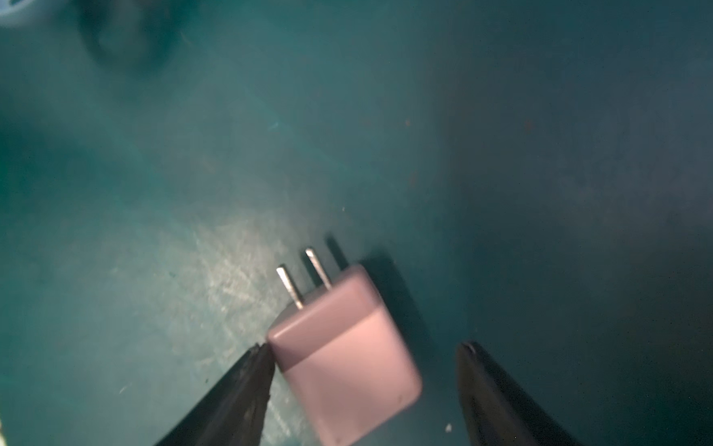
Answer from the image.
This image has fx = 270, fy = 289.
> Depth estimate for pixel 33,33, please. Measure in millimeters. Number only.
114
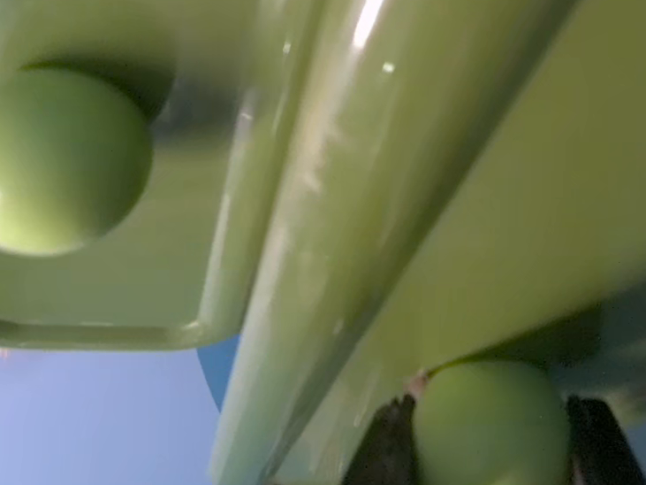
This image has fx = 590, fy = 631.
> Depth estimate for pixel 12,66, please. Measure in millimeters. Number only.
79
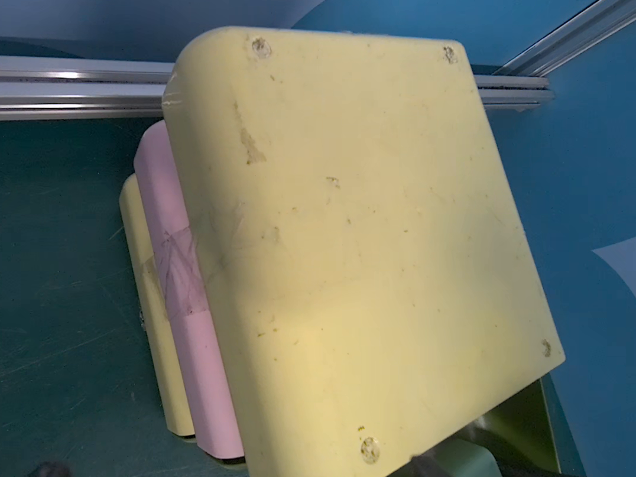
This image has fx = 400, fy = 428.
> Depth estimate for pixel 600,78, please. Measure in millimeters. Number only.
607
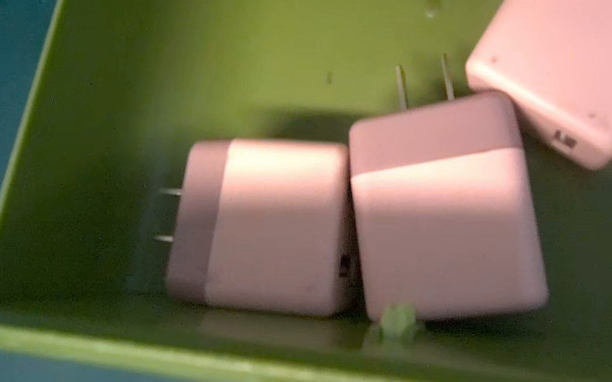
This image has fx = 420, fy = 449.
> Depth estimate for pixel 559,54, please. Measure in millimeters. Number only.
90
